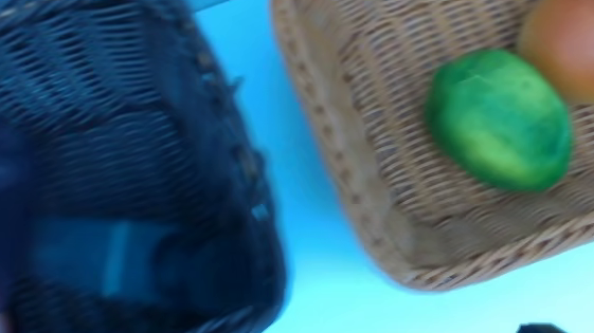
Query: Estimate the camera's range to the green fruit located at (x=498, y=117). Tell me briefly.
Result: About 0.320 m.
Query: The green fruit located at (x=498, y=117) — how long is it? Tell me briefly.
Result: Probably 0.083 m.
